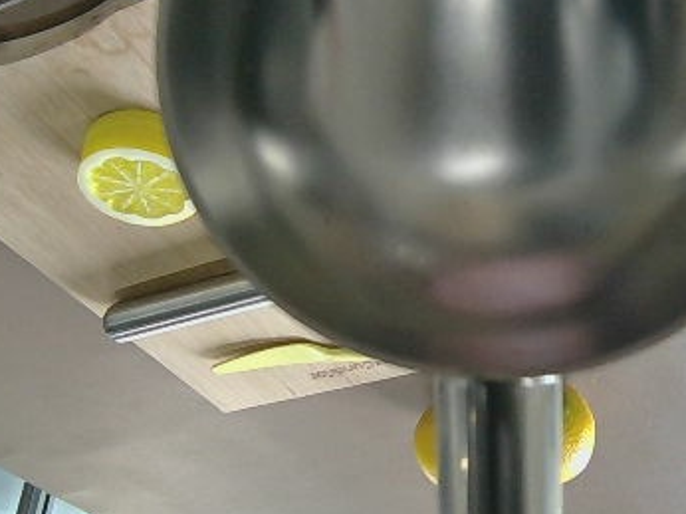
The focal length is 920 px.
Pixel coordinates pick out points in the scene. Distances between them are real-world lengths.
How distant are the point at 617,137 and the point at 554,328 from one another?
2.2 centimetres

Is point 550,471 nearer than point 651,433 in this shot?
Yes

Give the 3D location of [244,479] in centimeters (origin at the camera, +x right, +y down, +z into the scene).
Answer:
(-8.5, 19.5, 82.2)

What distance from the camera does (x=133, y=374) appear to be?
2.223ft

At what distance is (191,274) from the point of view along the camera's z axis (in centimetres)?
54.1

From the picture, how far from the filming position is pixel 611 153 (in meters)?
0.09

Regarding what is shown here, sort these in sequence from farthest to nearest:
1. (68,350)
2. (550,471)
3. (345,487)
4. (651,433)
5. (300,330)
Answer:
(345,487) → (651,433) → (68,350) → (300,330) → (550,471)

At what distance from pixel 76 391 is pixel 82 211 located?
244 mm

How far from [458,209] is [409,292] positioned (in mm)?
12

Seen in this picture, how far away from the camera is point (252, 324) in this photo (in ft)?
1.92

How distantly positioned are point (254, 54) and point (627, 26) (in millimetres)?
38

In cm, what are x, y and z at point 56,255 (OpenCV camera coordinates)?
(-16.1, -0.1, 53.5)

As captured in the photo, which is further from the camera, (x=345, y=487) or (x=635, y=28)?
(x=345, y=487)

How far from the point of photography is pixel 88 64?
0.42m

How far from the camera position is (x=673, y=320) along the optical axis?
10.2 cm

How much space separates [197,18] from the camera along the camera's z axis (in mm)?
100

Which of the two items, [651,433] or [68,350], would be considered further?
[651,433]

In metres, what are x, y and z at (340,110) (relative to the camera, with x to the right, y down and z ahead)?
(0.000, -0.015, 0.091)

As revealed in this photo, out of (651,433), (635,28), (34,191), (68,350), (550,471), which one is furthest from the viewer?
(651,433)

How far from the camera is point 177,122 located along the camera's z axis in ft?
0.35

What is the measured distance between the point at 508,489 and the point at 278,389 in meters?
0.55

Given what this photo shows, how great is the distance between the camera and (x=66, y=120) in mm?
446

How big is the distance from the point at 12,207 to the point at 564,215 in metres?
0.46
